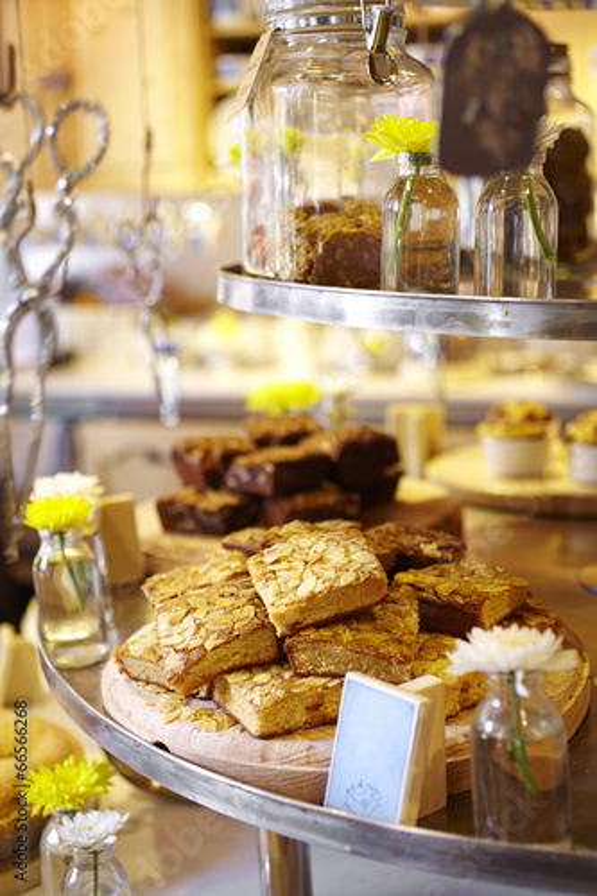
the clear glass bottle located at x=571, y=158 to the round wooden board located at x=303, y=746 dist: 24.8 inches.
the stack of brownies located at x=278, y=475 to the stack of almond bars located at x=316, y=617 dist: 15.2 inches.
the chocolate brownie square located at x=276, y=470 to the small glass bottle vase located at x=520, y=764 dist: 21.3 inches.
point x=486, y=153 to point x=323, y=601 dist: 12.7 inches.
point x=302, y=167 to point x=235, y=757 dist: 18.1 inches.
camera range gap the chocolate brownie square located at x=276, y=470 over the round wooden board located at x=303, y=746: 16.1 inches.
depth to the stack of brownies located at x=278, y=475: 57.3 inches.
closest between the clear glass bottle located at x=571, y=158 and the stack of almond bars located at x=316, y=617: The stack of almond bars.
